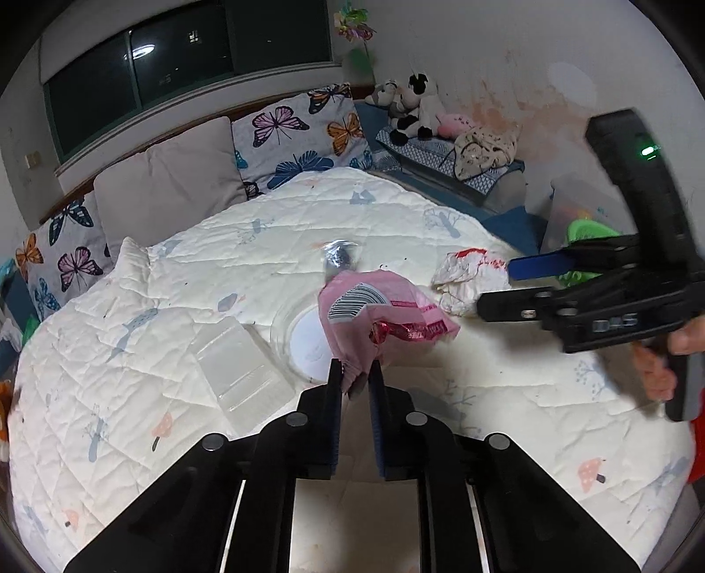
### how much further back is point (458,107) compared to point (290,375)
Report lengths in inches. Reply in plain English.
It's 29.6 inches deeper.

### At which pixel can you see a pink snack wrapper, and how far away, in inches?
(379,309), 5.7 inches

